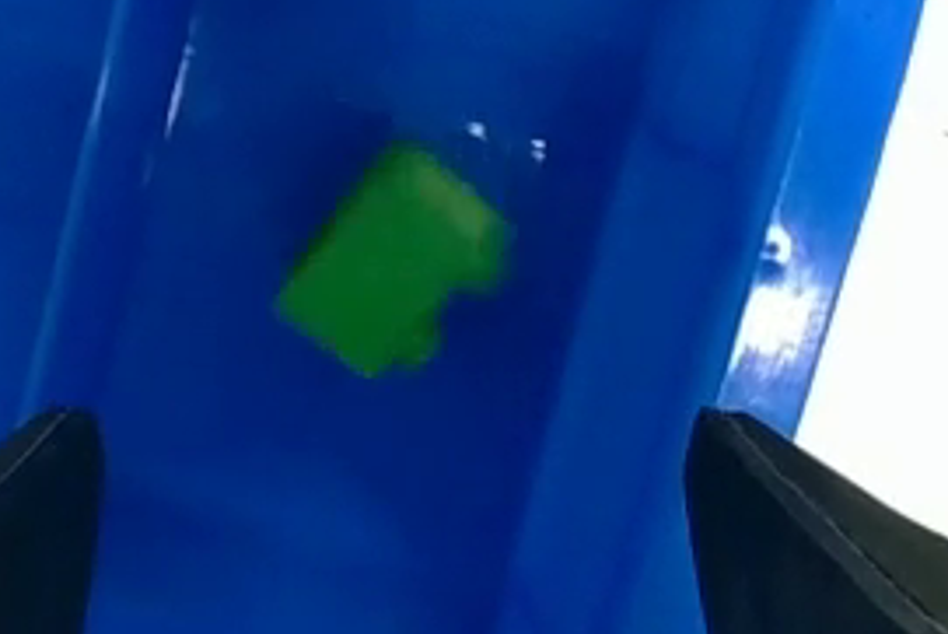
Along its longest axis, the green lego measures 32 millimeters.
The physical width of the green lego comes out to 21 millimeters.
